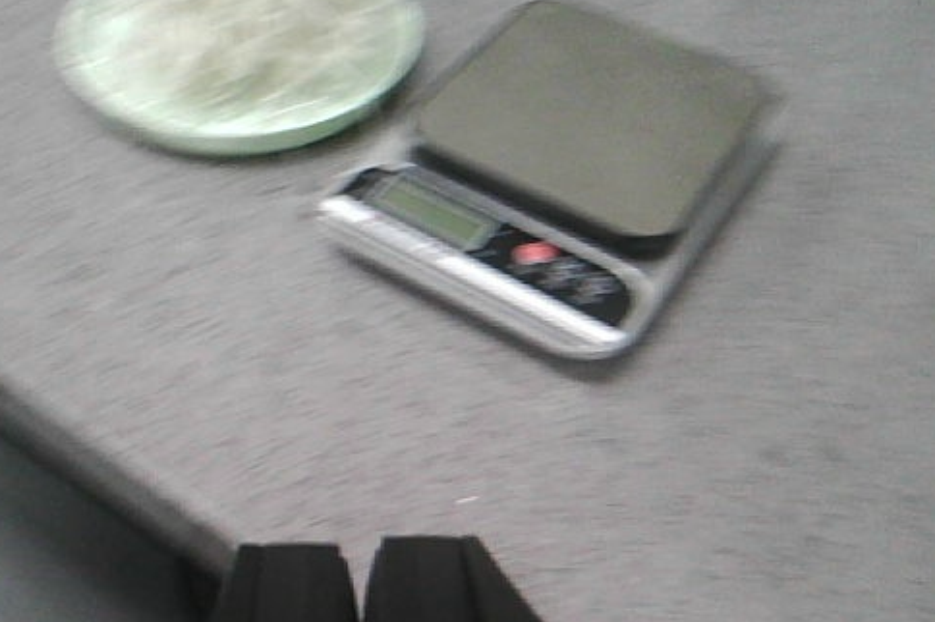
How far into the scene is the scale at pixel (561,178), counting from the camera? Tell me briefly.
0.418 metres, roughly.
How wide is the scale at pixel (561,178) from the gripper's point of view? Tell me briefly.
Probably around 0.145 metres.
